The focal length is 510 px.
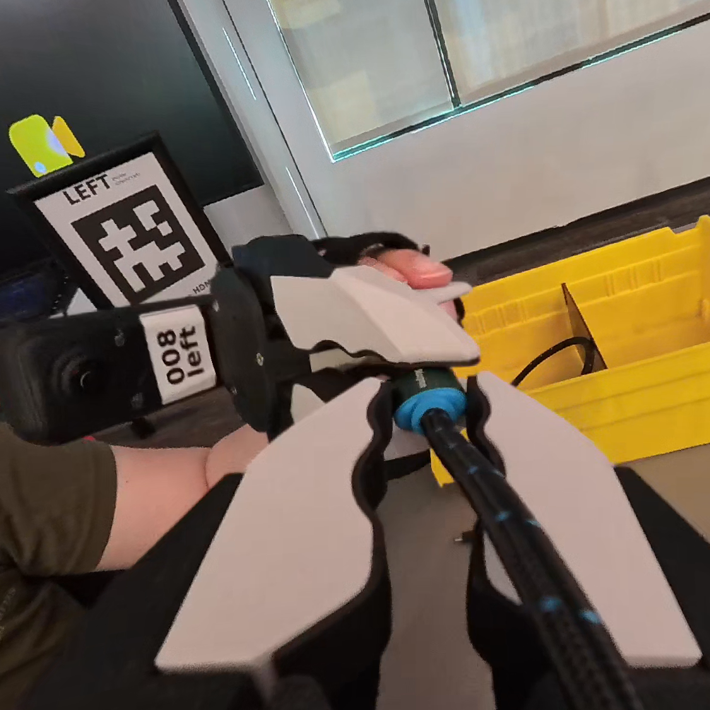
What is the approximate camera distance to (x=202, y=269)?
1031mm

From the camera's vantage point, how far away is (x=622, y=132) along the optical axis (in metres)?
2.554

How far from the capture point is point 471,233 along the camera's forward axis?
2.918 metres

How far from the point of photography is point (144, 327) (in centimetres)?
22.7

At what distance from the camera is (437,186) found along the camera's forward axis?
2839mm

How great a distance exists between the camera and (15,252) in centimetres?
172.6

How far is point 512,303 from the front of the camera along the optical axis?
52.7 cm

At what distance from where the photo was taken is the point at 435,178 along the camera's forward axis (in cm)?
282.7

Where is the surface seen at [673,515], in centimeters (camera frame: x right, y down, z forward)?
(5.3, 2.7, 7.4)

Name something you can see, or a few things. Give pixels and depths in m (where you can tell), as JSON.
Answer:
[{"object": "framed marker card", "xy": [124, 230], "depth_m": 0.948}, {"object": "yellow bin", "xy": [681, 380], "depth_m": 0.322}, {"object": "HDMI plug", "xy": [426, 404], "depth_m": 0.123}, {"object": "black cable", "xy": [589, 351]}]

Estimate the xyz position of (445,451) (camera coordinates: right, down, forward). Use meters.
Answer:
(0.019, 0.020, 0.101)
